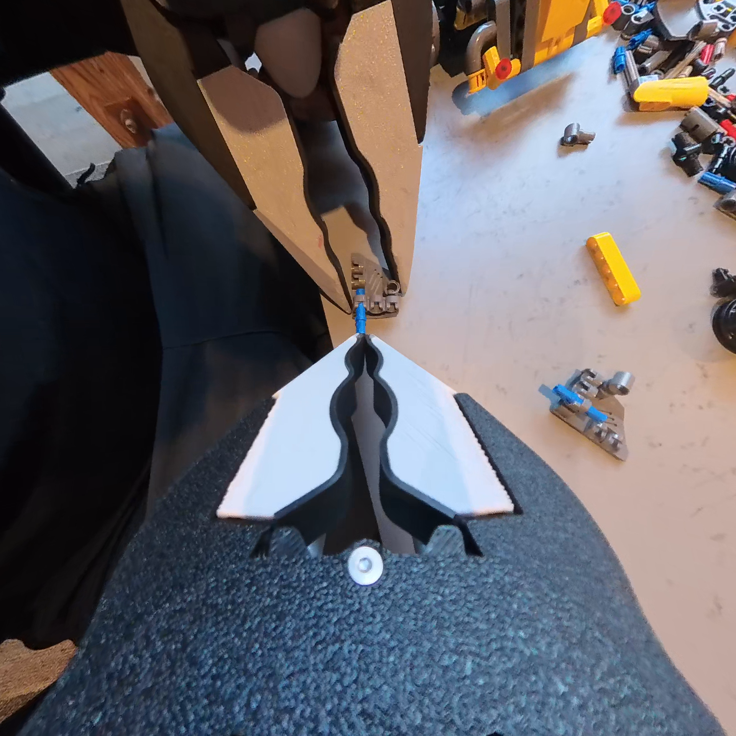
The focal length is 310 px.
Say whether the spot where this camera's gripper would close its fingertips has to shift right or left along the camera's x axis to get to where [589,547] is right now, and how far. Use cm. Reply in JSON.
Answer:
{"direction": "right", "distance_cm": 4.2}

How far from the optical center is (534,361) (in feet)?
0.520

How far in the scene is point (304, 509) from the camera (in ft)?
0.213

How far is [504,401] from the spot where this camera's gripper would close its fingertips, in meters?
0.076

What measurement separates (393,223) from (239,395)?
180 mm

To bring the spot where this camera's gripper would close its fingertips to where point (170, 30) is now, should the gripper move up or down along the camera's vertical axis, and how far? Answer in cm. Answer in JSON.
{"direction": "up", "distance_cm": 9.1}

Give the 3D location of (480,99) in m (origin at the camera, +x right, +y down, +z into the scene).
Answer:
(0.068, -0.163, 0.188)

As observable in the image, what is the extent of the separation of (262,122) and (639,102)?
0.686 ft

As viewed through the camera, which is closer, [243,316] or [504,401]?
[504,401]

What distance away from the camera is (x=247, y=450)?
7.7cm

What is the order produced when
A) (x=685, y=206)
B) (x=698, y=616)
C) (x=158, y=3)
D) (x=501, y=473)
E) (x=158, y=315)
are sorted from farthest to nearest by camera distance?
1. (x=158, y=315)
2. (x=685, y=206)
3. (x=698, y=616)
4. (x=158, y=3)
5. (x=501, y=473)

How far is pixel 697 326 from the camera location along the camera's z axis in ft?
0.511

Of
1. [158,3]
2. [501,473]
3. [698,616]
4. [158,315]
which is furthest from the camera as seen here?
[158,315]

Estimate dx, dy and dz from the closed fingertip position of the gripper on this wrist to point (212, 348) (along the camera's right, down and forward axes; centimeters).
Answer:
(-12.6, -0.2, 9.8)

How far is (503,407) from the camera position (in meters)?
0.156

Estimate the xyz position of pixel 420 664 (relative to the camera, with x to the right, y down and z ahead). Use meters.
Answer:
(0.007, 0.040, 0.041)

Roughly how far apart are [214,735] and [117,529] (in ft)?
0.861

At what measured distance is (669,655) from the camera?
0.434ft

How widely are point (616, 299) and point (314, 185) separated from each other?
17.9 cm

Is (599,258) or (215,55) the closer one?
(215,55)

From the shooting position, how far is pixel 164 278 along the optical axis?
10.16 inches

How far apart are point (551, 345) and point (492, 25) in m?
0.165

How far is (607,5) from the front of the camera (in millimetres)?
162

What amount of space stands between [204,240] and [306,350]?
0.415 feet

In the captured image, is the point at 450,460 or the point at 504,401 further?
the point at 504,401

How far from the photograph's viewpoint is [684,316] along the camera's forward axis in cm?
15.7

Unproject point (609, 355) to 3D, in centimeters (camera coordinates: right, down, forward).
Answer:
(12.2, -0.6, 15.6)
